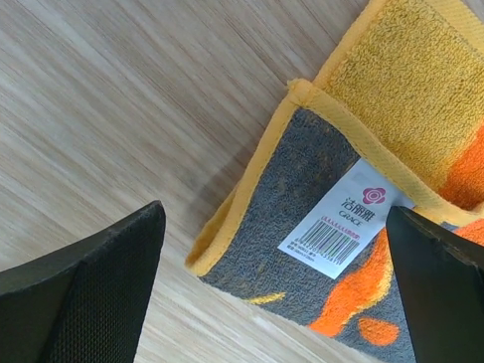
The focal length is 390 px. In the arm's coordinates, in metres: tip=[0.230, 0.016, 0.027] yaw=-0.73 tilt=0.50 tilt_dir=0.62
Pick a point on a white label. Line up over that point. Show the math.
White label: pixel (345, 220)
Where the gripper would land: (278, 212)
Offset right in the image ≈ 0.026 m
Offset up in the image ≈ -0.004 m
Image right, in the arm's axes = (cos(yaw), sin(yaw)) = (cos(-0.73), sin(-0.73)) = (0.745, -0.667)
Image up, in the arm's axes = (-sin(yaw), cos(yaw)) = (0.667, 0.745)
Move = offset right * image right + offset up * image up = 0.026 * (0.745, -0.667) + (-0.004) * (0.667, 0.745) = (0.017, -0.020) m
New position = tip + move = (0.230, 0.016) + (0.017, -0.020) = (0.247, -0.004) m
Length of the move = sqrt(0.017^2 + (-0.020)^2) = 0.026 m
Already lined up (within 0.02 m)? 0.026 >= 0.02, so no
